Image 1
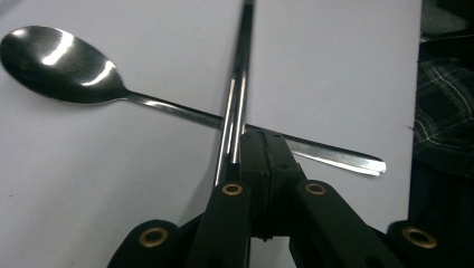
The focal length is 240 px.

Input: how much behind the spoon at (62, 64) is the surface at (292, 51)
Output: 3.7 centimetres.
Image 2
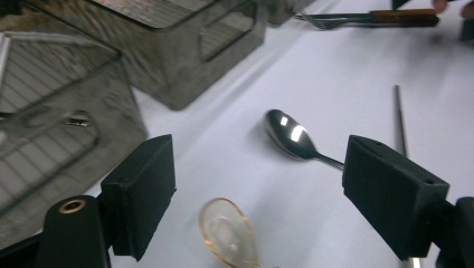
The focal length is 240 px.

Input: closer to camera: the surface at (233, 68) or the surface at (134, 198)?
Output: The surface at (134, 198).
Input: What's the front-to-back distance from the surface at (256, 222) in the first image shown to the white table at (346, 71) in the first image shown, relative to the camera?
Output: 6.6 centimetres.
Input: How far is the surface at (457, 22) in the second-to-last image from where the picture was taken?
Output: 118.0 centimetres.
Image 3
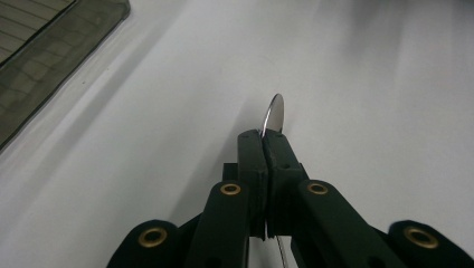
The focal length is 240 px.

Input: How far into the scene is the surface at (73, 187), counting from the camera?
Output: 11.8 centimetres.
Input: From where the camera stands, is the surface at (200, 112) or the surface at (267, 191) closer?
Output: The surface at (267, 191).
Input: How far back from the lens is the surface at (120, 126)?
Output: 13.5 centimetres.
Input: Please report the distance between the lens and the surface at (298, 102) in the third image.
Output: 15.4 centimetres.
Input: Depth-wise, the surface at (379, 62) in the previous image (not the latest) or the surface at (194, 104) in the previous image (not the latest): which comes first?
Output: The surface at (194, 104) in the previous image (not the latest).
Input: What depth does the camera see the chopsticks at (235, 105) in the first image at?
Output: 12.6 centimetres.
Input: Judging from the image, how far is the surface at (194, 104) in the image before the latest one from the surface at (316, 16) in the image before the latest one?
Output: 22.5 centimetres.
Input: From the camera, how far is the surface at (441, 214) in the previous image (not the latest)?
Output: 6.4 centimetres.
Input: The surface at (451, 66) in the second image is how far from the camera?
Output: 27.8 centimetres.
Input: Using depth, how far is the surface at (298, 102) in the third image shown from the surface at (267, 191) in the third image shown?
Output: 9.1 centimetres.
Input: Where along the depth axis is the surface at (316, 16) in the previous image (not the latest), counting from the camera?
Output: 32.9 centimetres.
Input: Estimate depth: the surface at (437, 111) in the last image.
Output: 16.2 centimetres.
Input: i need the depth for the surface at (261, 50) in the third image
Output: 16.9 centimetres.
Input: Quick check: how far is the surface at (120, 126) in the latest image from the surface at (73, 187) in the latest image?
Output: 3.8 centimetres.
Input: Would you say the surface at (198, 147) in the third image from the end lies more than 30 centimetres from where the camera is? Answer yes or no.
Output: No.
